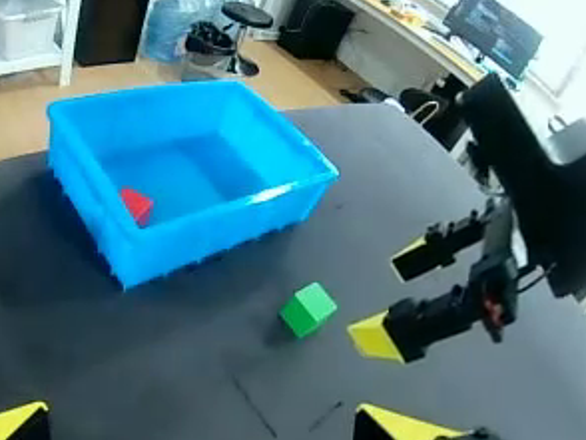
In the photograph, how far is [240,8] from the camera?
7.151 ft

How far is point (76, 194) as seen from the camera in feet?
1.005

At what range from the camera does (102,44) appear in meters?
1.769

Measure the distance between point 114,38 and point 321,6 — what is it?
1.486m

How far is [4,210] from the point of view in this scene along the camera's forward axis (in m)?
0.294

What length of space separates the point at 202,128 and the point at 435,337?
0.360m

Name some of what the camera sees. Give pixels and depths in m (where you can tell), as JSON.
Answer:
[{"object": "green cube", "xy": [307, 309], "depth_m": 0.328}, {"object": "blue plastic box", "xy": [202, 225], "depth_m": 0.299}, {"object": "red cube", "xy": [134, 200]}]

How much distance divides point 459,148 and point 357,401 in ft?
7.446

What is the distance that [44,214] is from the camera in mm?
310

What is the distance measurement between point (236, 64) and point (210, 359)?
2315 mm

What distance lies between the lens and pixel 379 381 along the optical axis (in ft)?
1.136

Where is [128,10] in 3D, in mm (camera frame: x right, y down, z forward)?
(-731, -1033, 1733)

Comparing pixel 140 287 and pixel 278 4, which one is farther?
pixel 278 4

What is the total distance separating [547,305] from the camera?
0.611 m

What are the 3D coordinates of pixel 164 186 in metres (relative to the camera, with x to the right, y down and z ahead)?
(-0.122, -0.034, 0.388)

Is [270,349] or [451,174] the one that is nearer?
[270,349]

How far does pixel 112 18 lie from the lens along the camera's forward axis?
5.579 ft

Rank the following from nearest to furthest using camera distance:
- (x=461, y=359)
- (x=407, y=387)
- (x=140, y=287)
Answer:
(x=140, y=287) < (x=407, y=387) < (x=461, y=359)
